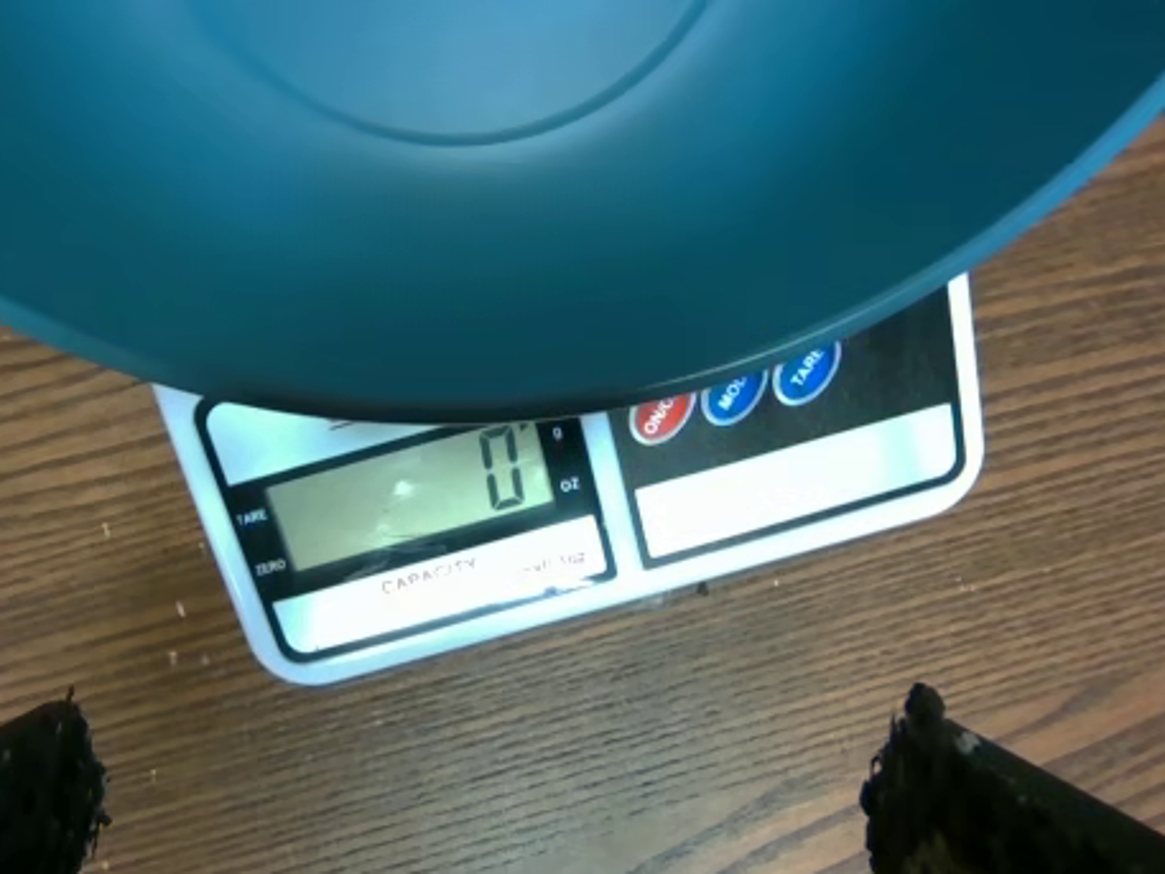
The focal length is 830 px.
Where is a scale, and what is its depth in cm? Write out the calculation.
Pixel: (414, 538)
Edges: (211, 540), (981, 432)
Apparent size = sqrt((981 - 211)**2 + (540 - 432)**2) = 778 px
Real size ~ 15.2 cm
Distance = focal length * real size / apparent size = 830 * 15.2 / 778 = 16.2 cm
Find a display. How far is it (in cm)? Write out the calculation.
Pixel: (465, 480)
Edges: (282, 530), (545, 456)
Apparent size = sqrt((545 - 282)**2 + (530 - 456)**2) = 273 px
Real size ~ 5.2 cm
Distance = focal length * real size / apparent size = 830 * 5.2 / 273 = 15.8 cm
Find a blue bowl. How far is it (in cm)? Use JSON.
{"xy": [345, 207], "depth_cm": 12.8}
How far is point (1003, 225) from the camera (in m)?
0.08
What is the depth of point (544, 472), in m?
0.16
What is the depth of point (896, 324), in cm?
15.8
